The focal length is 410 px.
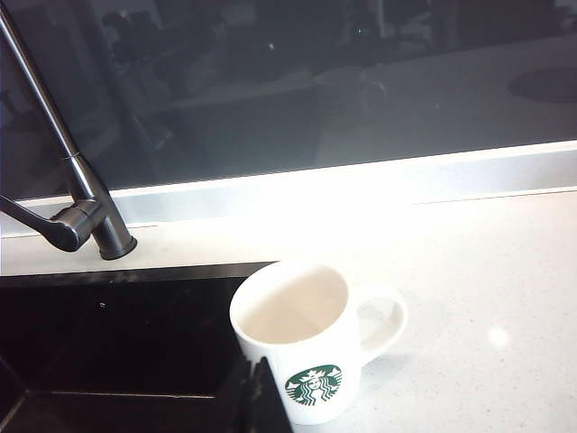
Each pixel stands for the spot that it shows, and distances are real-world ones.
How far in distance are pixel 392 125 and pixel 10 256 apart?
57.3 centimetres

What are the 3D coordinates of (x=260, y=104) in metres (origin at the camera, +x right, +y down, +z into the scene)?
(-0.040, -0.133, 0.490)

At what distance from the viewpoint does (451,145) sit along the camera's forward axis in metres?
0.48

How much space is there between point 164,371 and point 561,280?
0.45 m

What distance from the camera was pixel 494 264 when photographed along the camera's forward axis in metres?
0.40

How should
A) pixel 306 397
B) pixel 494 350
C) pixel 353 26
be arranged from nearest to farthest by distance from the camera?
pixel 306 397 → pixel 494 350 → pixel 353 26

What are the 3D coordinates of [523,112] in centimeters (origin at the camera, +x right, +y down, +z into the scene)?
(25.1, -11.2, 45.1)

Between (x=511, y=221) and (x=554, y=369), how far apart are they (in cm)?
18.9

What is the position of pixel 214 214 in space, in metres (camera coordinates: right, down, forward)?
(-0.112, -0.001, 0.575)

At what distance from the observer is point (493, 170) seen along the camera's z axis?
1.556 ft

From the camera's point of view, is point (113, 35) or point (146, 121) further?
point (146, 121)

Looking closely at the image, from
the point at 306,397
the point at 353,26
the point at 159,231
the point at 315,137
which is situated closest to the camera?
the point at 306,397

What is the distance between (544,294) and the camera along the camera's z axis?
35.4 centimetres

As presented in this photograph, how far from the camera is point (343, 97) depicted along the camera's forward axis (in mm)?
470

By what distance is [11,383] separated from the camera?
0.54 meters

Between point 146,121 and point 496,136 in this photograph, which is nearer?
point 496,136

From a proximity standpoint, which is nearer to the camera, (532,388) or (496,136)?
(532,388)

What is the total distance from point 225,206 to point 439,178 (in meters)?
0.28

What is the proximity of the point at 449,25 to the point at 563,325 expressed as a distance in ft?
0.97

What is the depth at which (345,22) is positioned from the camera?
425 mm

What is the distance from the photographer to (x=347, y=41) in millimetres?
435

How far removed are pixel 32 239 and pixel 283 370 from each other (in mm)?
552

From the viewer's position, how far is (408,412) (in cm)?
29.1
